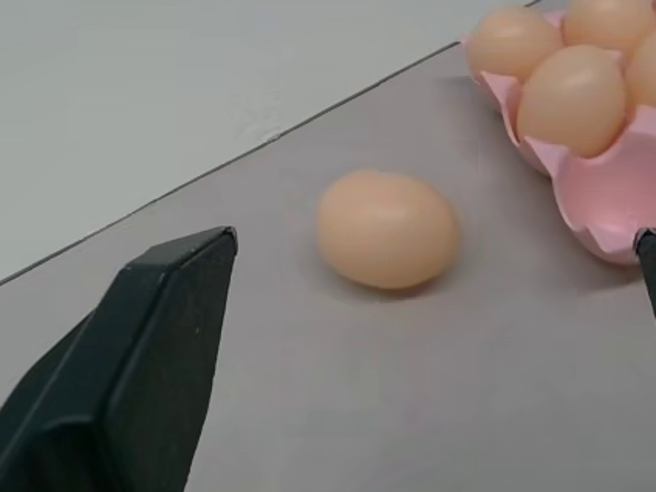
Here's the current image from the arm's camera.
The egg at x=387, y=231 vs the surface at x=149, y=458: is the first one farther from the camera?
Yes.
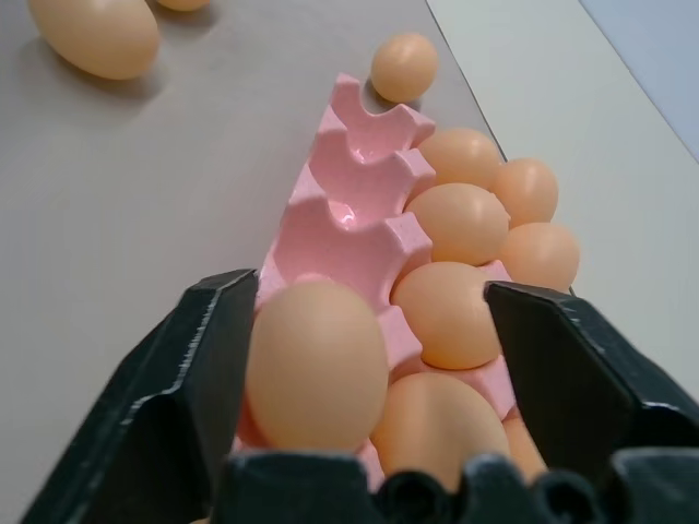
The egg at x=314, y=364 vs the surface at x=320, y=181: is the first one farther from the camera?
No.
